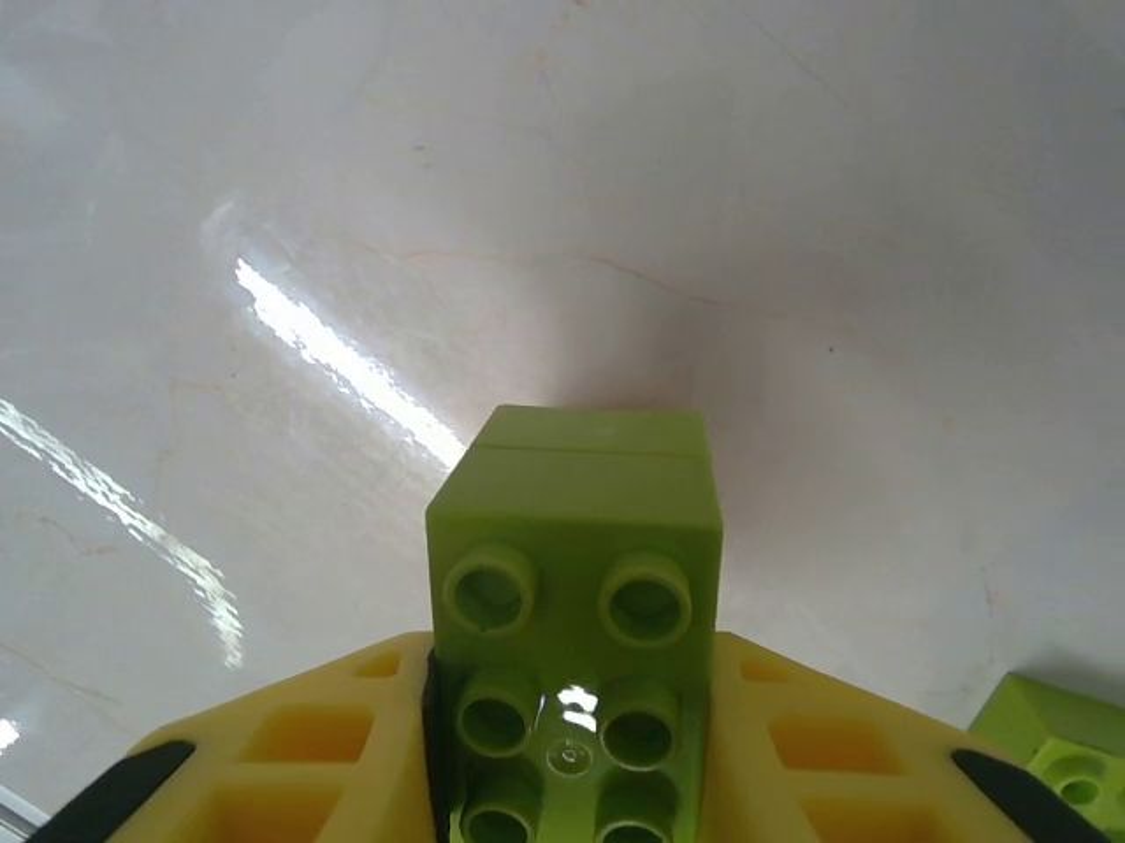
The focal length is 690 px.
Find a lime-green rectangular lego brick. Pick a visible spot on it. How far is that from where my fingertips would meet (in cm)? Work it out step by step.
Where the fingertips would meet: pixel (569, 668), depth ≈ 9.4 cm
Lime-green rectangular lego brick: pixel (537, 429), depth ≈ 10.5 cm
Forward = object depth − fingertip depth = 10.5 − 9.4 = 1.1 cm
Right of the fingertips ≈ -0.5 cm
Down from the fingertips ≈ -3.2 cm
Distance = √(forward² + right² + down²) = √(1.1² + (-0.5)² + (-3.2)²) = 3.4 cm
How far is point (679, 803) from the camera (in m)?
0.08
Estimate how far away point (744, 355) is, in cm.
13.9
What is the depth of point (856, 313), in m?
0.13
